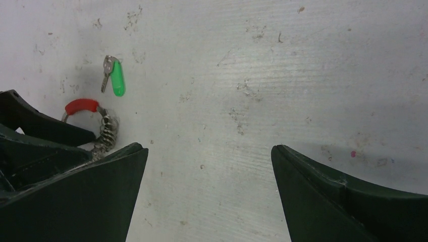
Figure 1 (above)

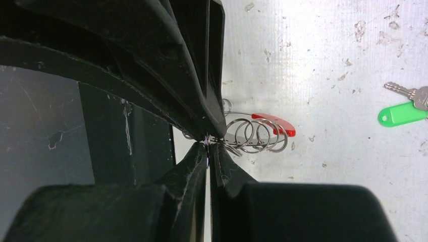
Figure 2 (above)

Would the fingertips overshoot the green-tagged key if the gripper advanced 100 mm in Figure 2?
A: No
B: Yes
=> B
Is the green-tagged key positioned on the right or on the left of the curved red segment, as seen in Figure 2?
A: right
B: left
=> A
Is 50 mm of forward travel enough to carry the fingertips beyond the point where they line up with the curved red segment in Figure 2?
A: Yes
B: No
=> B
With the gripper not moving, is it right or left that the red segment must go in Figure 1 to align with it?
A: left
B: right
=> B
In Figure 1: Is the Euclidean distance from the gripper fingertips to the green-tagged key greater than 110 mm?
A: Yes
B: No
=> A
